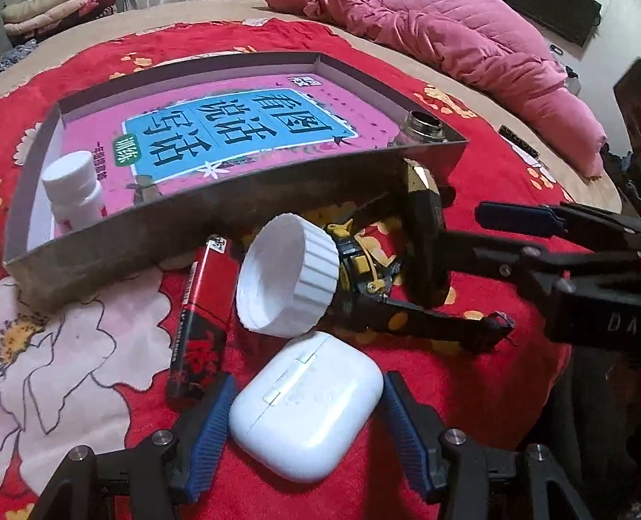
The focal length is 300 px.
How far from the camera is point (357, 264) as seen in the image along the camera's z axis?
118 mm

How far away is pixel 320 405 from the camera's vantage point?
0.092m

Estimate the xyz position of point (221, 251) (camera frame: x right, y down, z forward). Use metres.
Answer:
(-0.044, -0.005, 0.130)

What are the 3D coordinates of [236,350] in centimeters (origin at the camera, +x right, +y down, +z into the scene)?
(-3.5, 3.7, 11.7)

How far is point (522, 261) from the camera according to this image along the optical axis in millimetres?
95

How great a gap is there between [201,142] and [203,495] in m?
0.203

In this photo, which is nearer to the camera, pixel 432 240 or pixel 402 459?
pixel 402 459

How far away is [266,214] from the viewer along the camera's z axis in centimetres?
15.3

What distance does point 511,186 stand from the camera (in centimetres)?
26.3

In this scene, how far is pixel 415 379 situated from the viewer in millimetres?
120

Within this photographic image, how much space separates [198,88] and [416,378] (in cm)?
31.0

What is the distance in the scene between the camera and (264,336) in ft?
0.404

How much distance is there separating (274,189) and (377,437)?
4.67 inches

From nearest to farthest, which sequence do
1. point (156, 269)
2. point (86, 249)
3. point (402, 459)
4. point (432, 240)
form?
point (402, 459) → point (86, 249) → point (156, 269) → point (432, 240)

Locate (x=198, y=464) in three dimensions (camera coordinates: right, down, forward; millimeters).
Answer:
(-32, 53, 61)

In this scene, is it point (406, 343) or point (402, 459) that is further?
point (406, 343)

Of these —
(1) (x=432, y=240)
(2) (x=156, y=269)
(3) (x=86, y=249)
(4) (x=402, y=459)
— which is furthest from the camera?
(1) (x=432, y=240)

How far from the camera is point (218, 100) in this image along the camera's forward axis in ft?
0.771

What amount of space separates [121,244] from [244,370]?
0.076m

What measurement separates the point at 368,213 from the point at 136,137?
0.179 meters

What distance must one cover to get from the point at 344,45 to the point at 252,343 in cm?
59.6

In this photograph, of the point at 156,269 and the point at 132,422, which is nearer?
the point at 132,422

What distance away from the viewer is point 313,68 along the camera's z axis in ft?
1.051
